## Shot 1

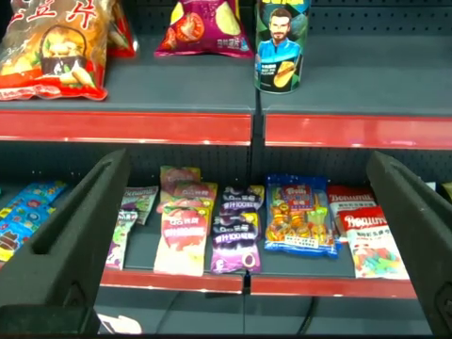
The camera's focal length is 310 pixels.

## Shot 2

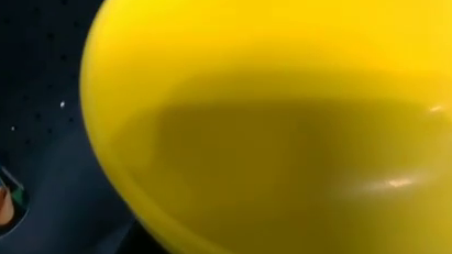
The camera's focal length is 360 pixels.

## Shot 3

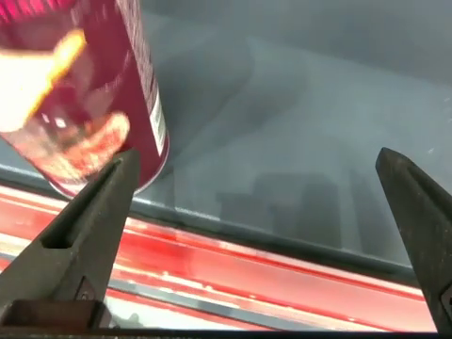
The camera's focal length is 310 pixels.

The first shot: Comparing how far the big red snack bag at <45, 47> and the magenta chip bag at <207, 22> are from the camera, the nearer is the big red snack bag.
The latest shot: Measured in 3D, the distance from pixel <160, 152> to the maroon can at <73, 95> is 7.3 centimetres.
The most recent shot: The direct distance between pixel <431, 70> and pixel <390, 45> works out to 3.6 centimetres.
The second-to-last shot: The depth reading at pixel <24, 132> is 40.7 centimetres.
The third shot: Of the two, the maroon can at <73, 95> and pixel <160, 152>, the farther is pixel <160, 152>.
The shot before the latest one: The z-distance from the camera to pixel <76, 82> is 40.8 centimetres.
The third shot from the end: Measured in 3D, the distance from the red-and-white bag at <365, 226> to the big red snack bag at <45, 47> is 71.0 centimetres.
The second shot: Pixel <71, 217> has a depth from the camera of 35.3 centimetres.
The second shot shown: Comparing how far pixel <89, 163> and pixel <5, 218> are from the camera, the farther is pixel <89, 163>.
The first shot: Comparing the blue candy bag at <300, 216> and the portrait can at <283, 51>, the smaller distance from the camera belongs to the portrait can.
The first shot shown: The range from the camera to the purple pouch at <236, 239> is 71.3 centimetres.
